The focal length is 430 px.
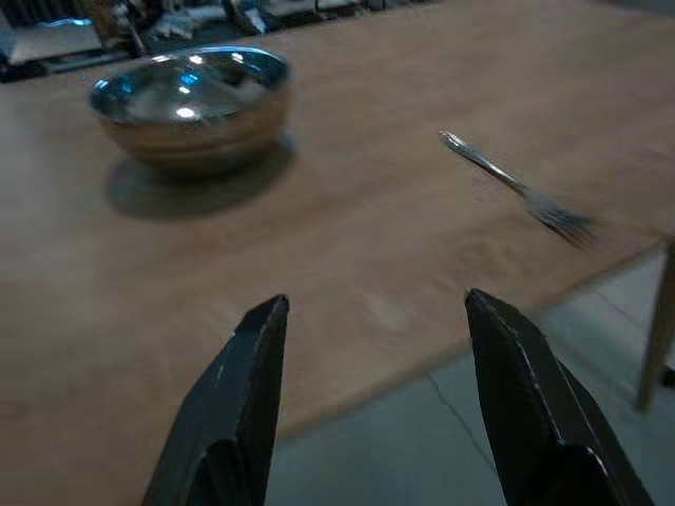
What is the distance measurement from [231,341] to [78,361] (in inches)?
7.18

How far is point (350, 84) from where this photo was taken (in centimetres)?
47.5

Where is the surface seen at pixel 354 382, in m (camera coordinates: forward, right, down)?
(0.207, 0.007, 0.063)

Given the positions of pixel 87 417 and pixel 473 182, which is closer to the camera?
pixel 87 417

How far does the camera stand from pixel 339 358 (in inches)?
8.55

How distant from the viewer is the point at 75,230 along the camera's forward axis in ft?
1.028

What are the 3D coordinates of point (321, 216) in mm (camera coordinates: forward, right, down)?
(305, -14, -24)

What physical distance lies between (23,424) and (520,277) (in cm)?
26.4

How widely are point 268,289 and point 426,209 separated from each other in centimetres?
12.4

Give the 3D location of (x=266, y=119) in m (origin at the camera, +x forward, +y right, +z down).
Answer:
(0.334, -0.058, -0.102)

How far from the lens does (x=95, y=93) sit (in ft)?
1.122

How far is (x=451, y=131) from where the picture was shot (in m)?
0.382

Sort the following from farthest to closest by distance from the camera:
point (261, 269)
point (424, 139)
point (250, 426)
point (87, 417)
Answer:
point (424, 139) → point (261, 269) → point (87, 417) → point (250, 426)

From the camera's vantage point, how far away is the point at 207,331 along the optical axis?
236 millimetres

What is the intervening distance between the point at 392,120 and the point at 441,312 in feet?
0.762

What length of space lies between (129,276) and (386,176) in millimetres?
196

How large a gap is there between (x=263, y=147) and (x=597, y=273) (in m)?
0.255

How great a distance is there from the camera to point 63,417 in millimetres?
203

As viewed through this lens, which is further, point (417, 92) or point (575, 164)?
point (417, 92)

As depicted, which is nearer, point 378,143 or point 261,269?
point 261,269

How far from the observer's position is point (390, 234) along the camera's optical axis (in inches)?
11.24

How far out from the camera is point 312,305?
244 mm

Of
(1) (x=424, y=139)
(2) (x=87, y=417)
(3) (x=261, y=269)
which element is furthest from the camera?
(1) (x=424, y=139)
